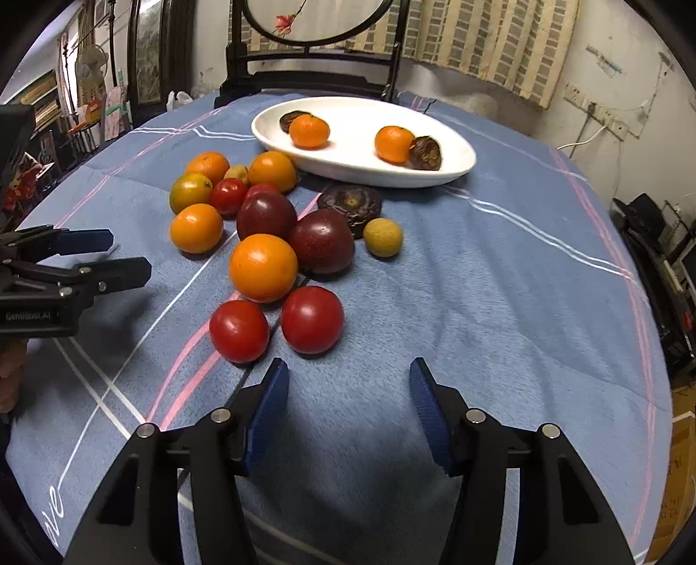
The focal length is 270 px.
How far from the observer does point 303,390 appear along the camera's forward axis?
120mm

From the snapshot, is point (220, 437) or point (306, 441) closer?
point (220, 437)

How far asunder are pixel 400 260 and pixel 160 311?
15.9 cm

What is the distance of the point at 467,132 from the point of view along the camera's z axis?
15.99 inches

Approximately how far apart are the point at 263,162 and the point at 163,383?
0.173 meters

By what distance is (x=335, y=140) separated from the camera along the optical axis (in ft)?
0.946

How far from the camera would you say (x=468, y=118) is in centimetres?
47.2

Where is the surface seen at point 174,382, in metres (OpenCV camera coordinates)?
(-0.088, 0.050, 0.109)

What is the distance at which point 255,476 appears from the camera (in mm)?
89

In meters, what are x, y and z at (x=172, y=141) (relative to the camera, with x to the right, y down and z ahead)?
(-0.260, -0.214, 0.300)

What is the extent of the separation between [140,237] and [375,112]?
1.140ft

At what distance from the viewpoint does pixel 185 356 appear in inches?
4.72

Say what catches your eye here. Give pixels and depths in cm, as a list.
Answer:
- flat ribbed dark purple fruit (350,205): 18.2 cm
- small yellow-tan round fruit (382,237): 16.5 cm

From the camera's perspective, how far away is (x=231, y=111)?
0.372 meters

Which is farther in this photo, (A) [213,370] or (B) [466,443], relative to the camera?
(A) [213,370]

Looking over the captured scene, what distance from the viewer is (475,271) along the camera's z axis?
0.577 ft

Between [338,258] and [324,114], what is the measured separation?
295 mm

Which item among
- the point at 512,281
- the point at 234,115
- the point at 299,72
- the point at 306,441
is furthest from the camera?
the point at 299,72
